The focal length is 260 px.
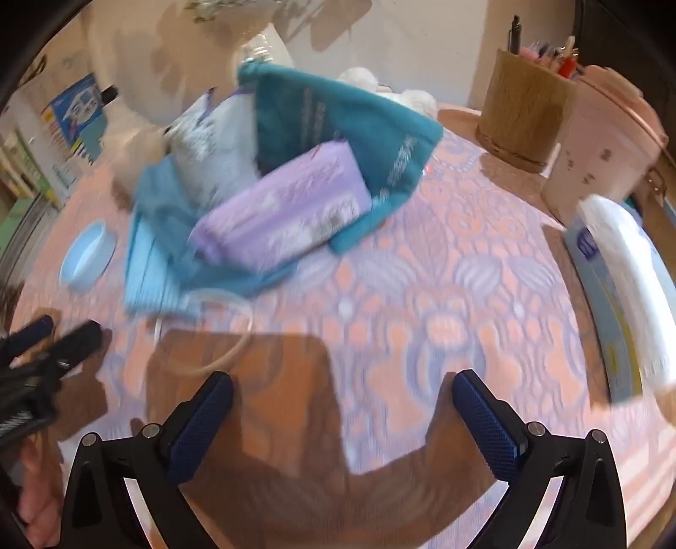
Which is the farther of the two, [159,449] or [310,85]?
[310,85]

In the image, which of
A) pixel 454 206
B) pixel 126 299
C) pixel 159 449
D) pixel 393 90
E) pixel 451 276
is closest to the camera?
pixel 159 449

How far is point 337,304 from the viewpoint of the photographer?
0.403 ft

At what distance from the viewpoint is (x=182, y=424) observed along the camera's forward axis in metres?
0.065

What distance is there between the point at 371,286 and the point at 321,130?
82 mm

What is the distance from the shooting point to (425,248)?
0.139 meters

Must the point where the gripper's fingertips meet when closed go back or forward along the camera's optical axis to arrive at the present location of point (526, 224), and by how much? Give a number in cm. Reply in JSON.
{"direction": "forward", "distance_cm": 2.0}

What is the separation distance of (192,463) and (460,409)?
102mm

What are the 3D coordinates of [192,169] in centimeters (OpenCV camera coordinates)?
(-7.2, -6.2, 10.0)

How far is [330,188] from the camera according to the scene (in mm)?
112

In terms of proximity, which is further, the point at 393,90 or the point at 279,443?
the point at 393,90

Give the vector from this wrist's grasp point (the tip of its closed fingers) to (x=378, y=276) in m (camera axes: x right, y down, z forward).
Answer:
(0.018, -0.047, 0.001)

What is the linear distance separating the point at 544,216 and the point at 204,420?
25.2 cm

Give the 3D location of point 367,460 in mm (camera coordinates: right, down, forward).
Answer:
(10, 64, 89)

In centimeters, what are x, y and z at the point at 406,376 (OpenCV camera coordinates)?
(2.8, 3.3, 10.5)

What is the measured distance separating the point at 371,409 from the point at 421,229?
103 millimetres

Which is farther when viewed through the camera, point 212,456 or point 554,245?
point 554,245

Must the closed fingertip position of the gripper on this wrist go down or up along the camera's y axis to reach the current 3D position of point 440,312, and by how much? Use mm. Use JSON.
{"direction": "up", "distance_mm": 30}

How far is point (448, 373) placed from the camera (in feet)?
0.344

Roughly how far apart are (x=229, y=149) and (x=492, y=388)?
16.3 cm

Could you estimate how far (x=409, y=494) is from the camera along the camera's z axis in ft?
0.263

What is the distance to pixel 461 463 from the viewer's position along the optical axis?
85mm

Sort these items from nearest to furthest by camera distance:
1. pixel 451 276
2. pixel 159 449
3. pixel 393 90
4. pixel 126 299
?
pixel 159 449 < pixel 126 299 < pixel 451 276 < pixel 393 90

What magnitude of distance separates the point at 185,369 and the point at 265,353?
43 millimetres

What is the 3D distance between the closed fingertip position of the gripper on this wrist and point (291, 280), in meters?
0.052

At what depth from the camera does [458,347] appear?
0.363 ft

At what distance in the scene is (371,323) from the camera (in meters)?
0.118
